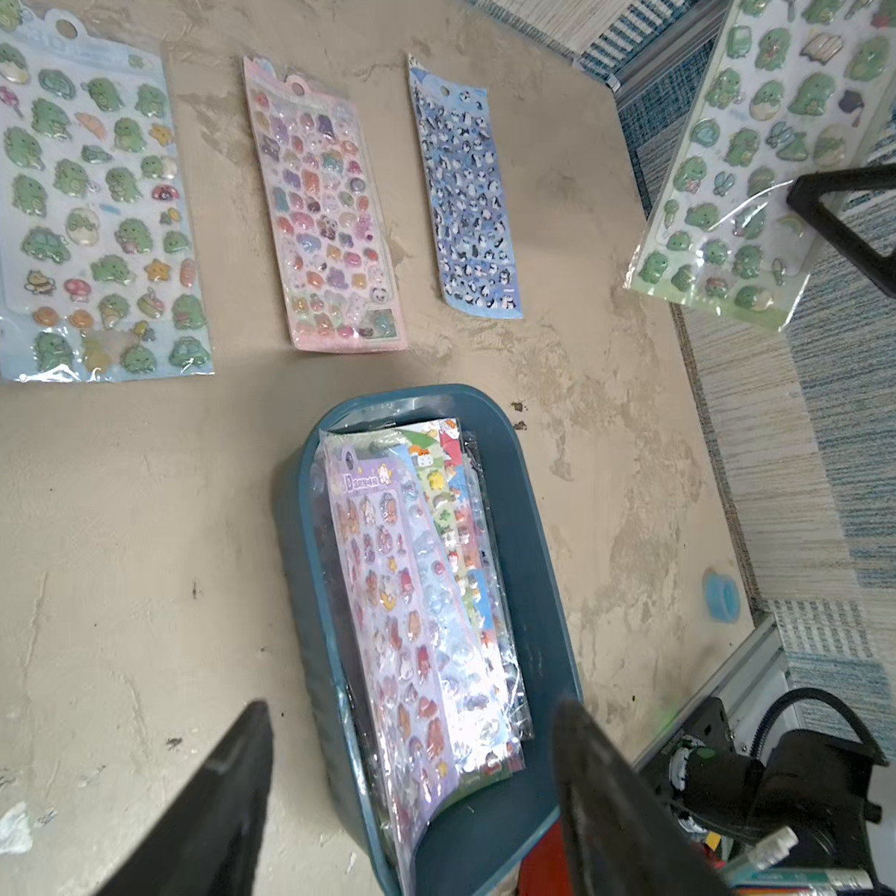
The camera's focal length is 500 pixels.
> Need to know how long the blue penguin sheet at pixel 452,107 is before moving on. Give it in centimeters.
21.5 centimeters
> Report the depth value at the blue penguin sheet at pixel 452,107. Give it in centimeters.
45.9 centimeters
